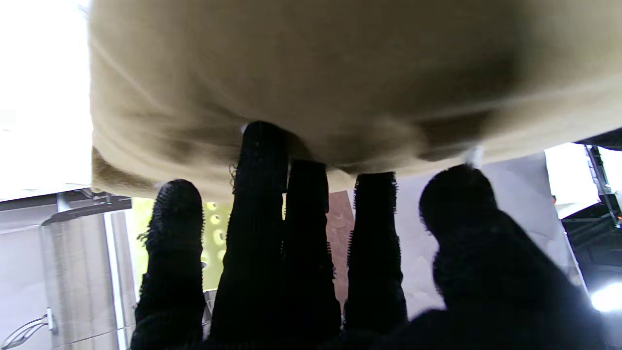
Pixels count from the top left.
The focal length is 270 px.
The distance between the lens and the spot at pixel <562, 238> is 92.7 centimeters.
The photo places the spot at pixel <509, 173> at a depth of 88.9 centimeters.
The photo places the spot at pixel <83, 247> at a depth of 44.3 centimeters.
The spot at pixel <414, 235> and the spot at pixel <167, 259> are 70.7 centimeters apart.
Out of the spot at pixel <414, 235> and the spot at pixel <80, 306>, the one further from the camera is the spot at pixel <414, 235>.
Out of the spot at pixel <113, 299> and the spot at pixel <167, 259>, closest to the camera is the spot at pixel <167, 259>.
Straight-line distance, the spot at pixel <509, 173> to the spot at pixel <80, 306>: 117.5 centimeters.
